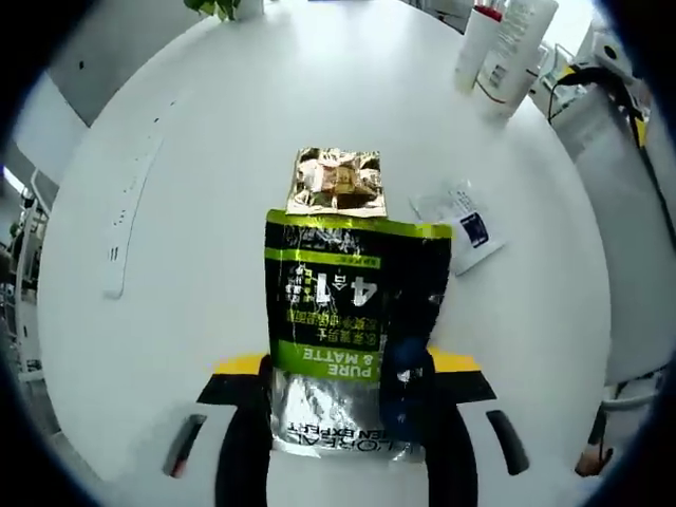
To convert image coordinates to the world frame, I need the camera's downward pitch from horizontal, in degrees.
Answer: 74 deg
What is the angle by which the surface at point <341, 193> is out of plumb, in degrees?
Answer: 88 deg
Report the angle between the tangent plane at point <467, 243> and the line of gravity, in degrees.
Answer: 90 deg
